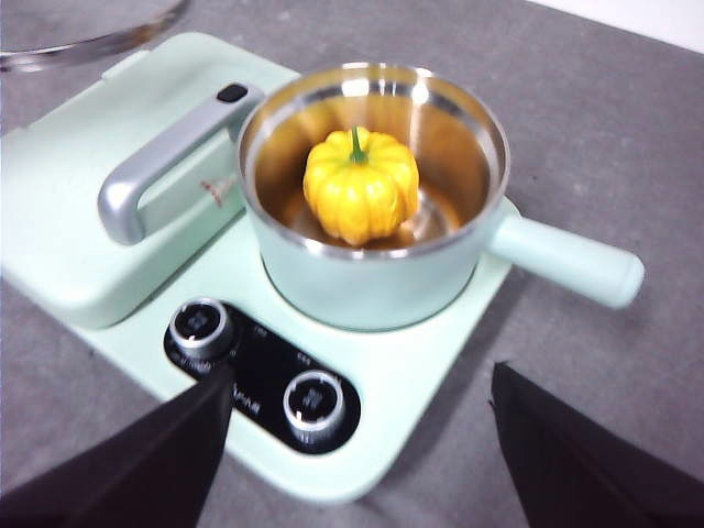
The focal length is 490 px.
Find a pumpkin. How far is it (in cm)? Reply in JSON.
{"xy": [362, 185], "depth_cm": 31.6}
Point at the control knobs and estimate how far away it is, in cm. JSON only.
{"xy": [314, 400], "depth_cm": 26.8}
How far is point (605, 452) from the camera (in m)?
0.080
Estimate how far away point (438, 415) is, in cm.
34.0
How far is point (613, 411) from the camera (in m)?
0.341
